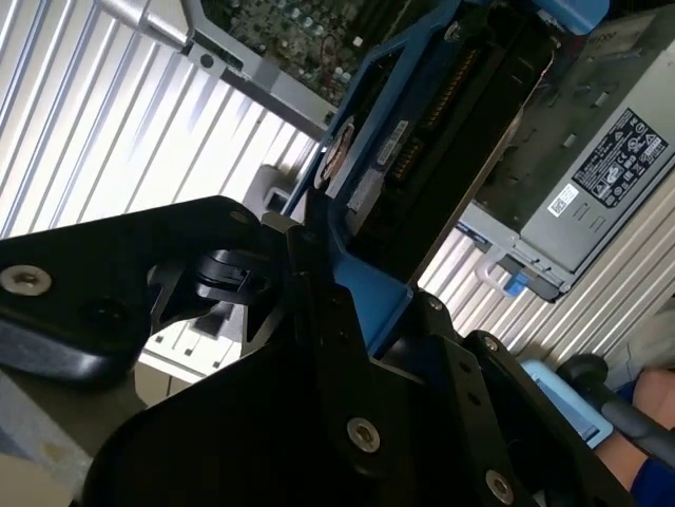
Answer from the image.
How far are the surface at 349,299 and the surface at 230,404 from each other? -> approx. 0.038 m
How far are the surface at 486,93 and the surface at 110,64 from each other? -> approx. 0.434 m
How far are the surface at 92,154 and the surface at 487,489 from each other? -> approx. 0.507 m
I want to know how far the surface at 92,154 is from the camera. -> approx. 0.455 m
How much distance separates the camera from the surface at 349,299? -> approx. 0.099 m
